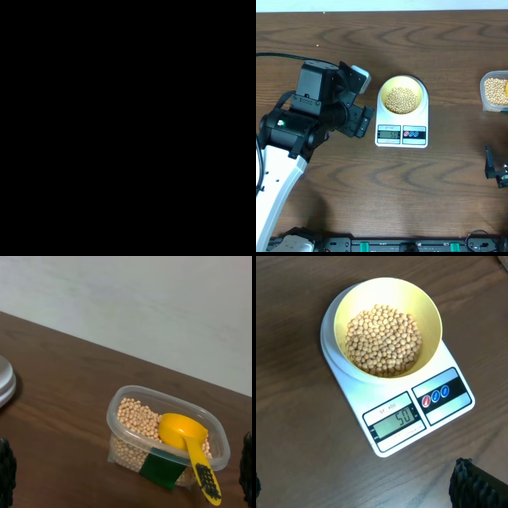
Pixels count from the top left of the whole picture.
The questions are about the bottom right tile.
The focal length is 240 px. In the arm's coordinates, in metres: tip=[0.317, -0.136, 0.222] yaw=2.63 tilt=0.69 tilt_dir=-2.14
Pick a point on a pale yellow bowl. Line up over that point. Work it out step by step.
Pale yellow bowl: at (381, 327)
Where the gripper would land: (346, 457)
Error right in the picture ~ 0.041 m
Error up in the picture ~ 0.158 m
Picture right, in the arm's axes = (cos(yaw), sin(yaw)) = (cos(2.63), sin(2.63)) = (-0.872, 0.490)
Picture up, in the arm's axes = (-sin(yaw), cos(yaw)) = (-0.490, -0.872)
Move = error right * picture right + error up * picture up = 0.041 * (-0.872, 0.490) + 0.158 * (-0.490, -0.872) = (-0.113, -0.118) m
Target = tip + move = (0.317, -0.136) + (-0.113, -0.118) = (0.204, -0.254) m
Length of the move = sqrt((-0.113)**2 + (-0.118)**2) = 0.163 m
Lined up before the move (within 0.02 m)? 0.163 >= 0.02, so no
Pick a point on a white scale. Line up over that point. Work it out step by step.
White scale: at (414, 418)
Where the gripper would land: (346, 457)
Error right in the picture ~ 0.087 m
Error up in the picture ~ 0.050 m
Picture right, in the arm's axes = (cos(yaw), sin(yaw)) = (cos(2.63), sin(2.63)) = (-0.872, 0.490)
Picture up, in the arm's axes = (-sin(yaw), cos(yaw)) = (-0.490, -0.872)
Move = error right * picture right + error up * picture up = 0.087 * (-0.872, 0.490) + 0.050 * (-0.490, -0.872) = (-0.100, -0.001) m
Target = tip + move = (0.317, -0.136) + (-0.100, -0.001) = (0.217, -0.137) m
Length of the move = sqrt((-0.100)**2 + (-0.001)**2) = 0.100 m
Lined up before the move (within 0.02 m)? 0.100 >= 0.02, so no
